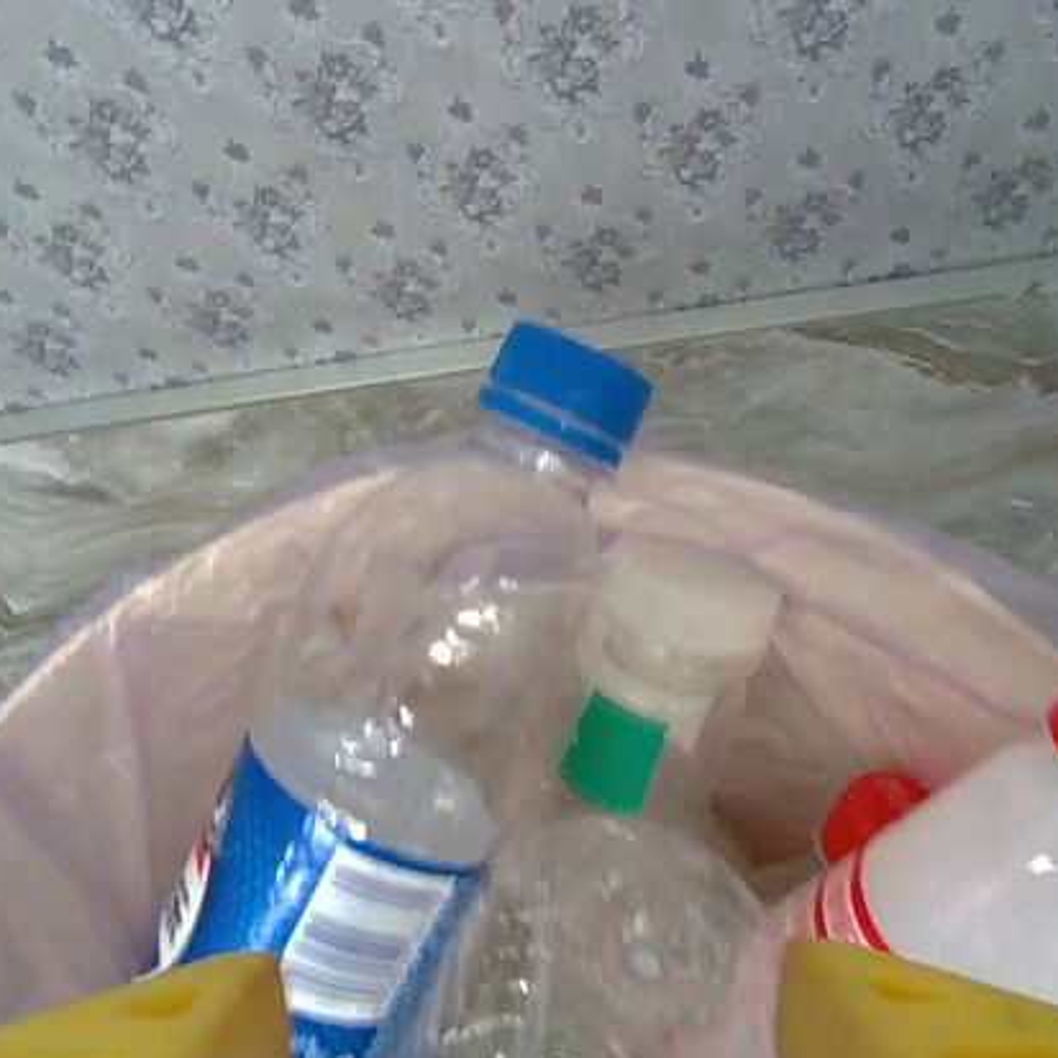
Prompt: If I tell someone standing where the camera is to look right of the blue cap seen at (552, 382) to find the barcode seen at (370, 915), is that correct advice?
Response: No.

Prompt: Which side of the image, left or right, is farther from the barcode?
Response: Right.

